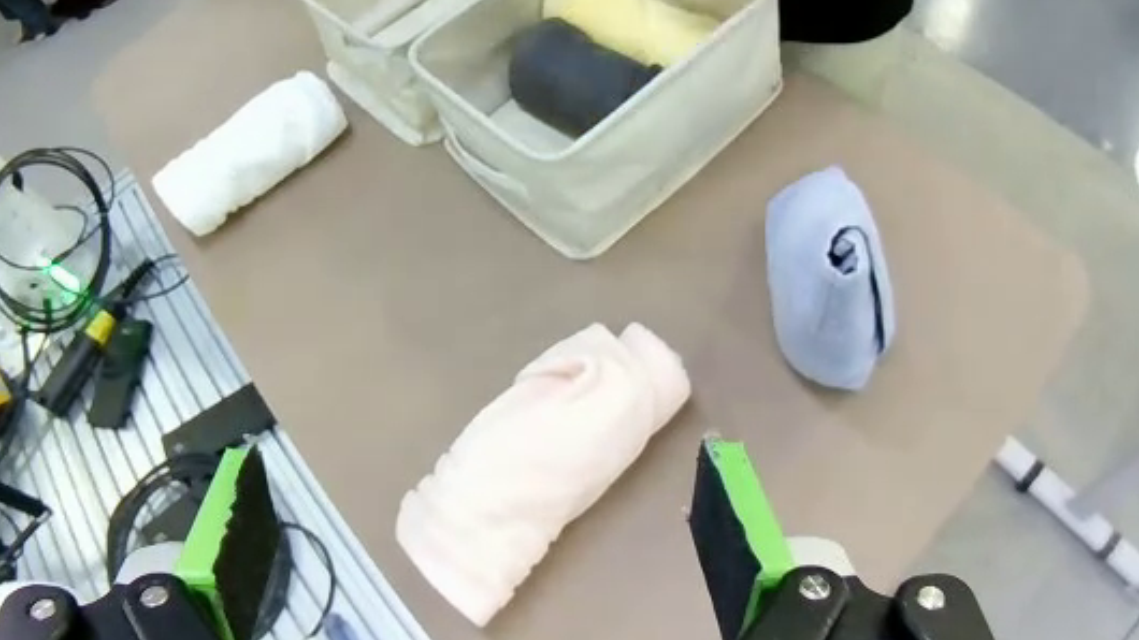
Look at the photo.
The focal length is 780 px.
Can the hand, opened 4.5 centimetres, get around the pink roll? True or false?
false

I'd like the real length of the pink roll, please. In cm, please.
approximately 23.4 centimetres

Compare the pink roll with the power strip: which one is closer to the camera?
the pink roll

dist the power strip at pixel column 82, row 333 to the pink roll at pixel column 544, row 462 (cm)?
approximately 72.8 centimetres

